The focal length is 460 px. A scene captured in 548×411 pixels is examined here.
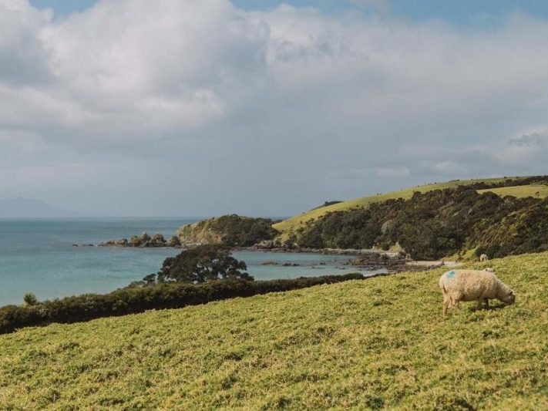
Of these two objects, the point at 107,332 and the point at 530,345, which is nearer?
the point at 530,345

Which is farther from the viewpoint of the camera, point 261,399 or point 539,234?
point 539,234

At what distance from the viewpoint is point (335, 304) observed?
18.8 meters

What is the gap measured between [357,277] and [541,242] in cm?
4534

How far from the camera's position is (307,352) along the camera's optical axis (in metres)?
13.3

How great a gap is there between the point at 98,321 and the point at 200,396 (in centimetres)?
1273

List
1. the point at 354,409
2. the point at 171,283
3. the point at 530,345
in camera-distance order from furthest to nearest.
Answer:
the point at 171,283, the point at 530,345, the point at 354,409

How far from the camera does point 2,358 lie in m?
16.0

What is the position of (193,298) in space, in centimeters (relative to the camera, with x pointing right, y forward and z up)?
(-469, 2688, -547)

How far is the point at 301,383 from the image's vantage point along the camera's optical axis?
10.8 m

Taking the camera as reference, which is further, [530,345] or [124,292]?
[124,292]

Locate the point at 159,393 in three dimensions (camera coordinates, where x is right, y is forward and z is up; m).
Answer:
(-2.88, 11.60, -4.76)

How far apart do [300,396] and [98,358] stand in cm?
812

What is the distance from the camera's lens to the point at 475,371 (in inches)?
390

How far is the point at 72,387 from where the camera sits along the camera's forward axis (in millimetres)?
12813

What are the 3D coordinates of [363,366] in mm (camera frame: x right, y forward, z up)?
(2200, 11348, -3970)

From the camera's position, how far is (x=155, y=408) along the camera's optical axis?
35.4ft

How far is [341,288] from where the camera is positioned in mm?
23062

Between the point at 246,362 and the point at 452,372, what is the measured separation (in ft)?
18.5

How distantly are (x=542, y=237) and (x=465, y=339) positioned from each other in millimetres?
63917

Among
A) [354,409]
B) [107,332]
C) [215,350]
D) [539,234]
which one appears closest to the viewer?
[354,409]

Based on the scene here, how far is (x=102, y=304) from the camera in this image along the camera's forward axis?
24943 mm

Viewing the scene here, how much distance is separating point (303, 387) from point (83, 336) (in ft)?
37.9
